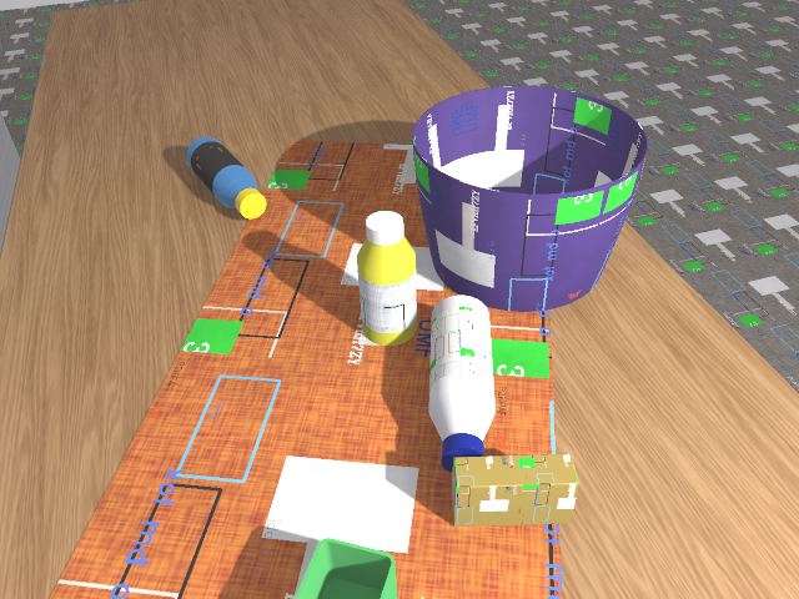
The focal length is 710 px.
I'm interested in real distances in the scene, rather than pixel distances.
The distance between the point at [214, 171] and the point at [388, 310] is 31 cm.
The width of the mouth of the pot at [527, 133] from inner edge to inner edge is 20 cm.
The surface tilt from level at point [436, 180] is 87 deg.
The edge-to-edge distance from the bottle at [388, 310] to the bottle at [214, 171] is 20 cm.
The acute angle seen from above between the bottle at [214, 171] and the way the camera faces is 32 deg.
